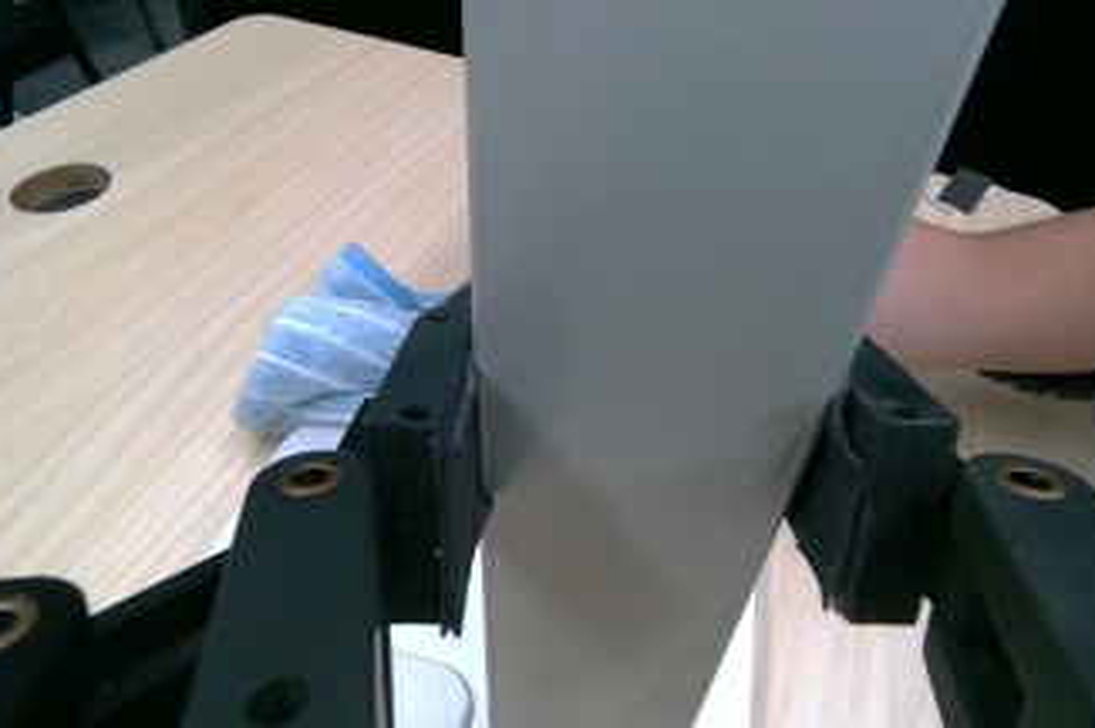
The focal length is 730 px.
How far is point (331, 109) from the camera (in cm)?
46.9
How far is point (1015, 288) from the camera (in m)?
0.248
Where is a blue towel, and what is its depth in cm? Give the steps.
Position in the image: (341, 328)
Opposite edges: (267, 434), (386, 270)
Size in pixels = sqrt((386 - 267)^2 + (434 - 270)^2) = 203 px
Actual size: about 7.7 cm
Distance from the camera = focal length * actual size / size in pixels = 730 * 7.7 / 203 = 27.7 cm
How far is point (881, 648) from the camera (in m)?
0.231
